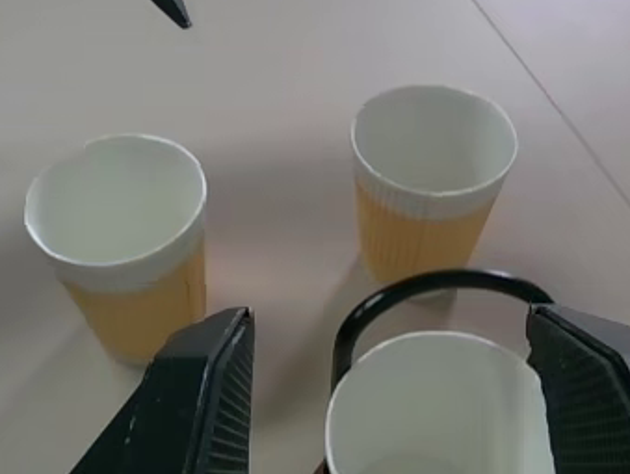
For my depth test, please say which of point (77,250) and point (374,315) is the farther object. Point (77,250).
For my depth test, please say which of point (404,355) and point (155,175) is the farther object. Point (155,175).
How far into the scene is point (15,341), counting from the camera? Roughly 34.5 centimeters.
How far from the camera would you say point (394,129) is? Roughly 35.0 centimeters.
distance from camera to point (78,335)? Roughly 34.8 centimeters.
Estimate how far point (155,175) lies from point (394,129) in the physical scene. Roughly 11.4 centimeters.
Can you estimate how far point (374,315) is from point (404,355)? Roughly 1.6 centimeters.
